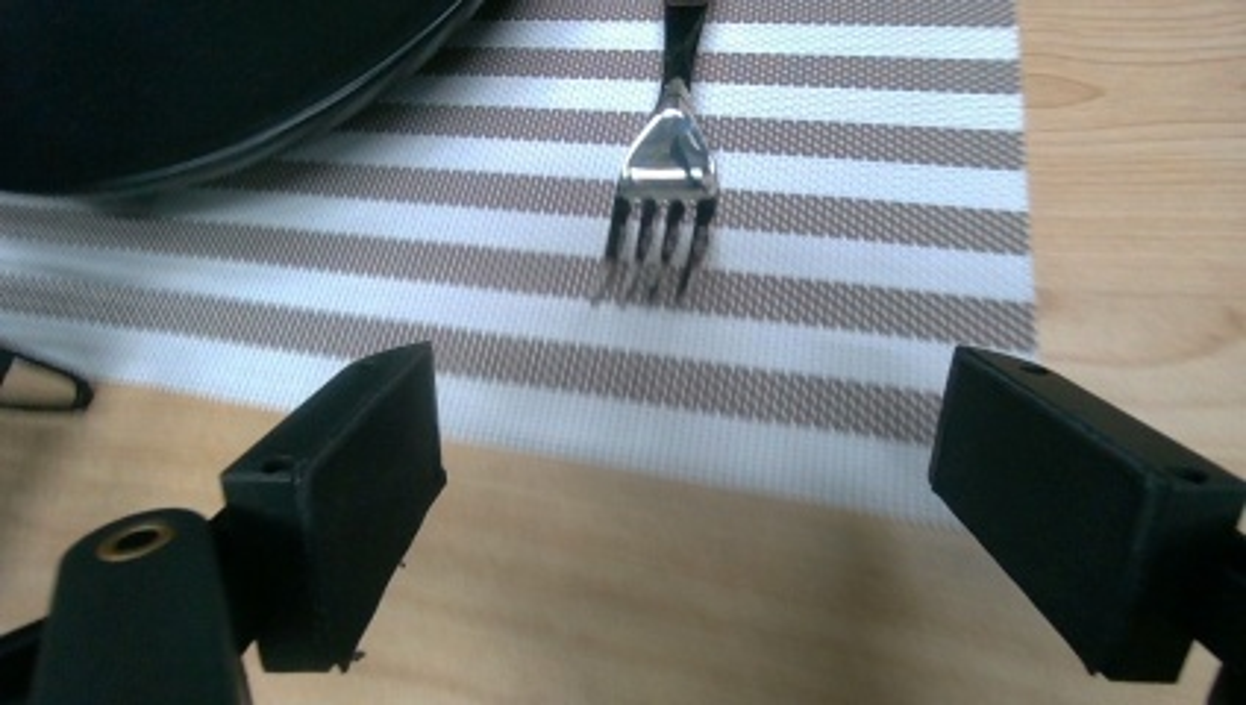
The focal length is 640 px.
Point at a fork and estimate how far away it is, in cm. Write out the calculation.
Position in the image: (668, 180)
Edges: (631, 147), (712, 162)
Size in the image = √((712 - 631)² + (162 - 147)²) = 82 px
Real size ≈ 2.1 cm
Depth = focal length · real size / size in the image = 640 · 2.1 / 82 = 16.4 cm
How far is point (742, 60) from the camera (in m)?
0.17
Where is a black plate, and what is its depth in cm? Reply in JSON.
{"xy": [157, 92], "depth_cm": 19.1}
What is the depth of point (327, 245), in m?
0.17
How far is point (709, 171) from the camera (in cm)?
15.5
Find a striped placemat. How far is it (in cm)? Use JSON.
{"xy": [412, 230], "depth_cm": 16.5}
